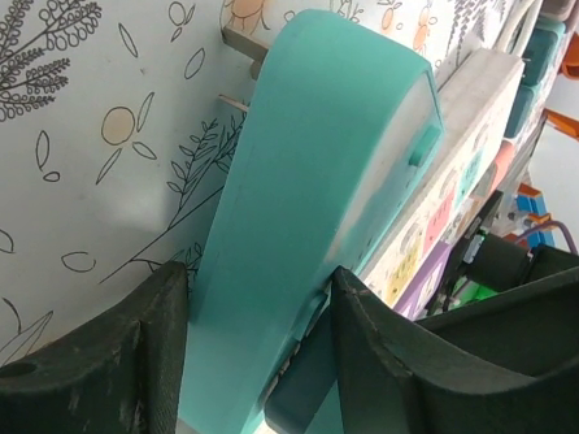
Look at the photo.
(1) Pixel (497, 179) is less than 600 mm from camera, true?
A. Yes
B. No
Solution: A. Yes
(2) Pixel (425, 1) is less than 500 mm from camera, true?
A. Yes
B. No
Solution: A. Yes
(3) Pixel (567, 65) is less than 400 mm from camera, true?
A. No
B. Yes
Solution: A. No
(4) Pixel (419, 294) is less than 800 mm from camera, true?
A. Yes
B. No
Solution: A. Yes
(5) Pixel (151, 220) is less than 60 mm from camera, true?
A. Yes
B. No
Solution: B. No
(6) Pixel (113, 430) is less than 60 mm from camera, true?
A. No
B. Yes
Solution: A. No
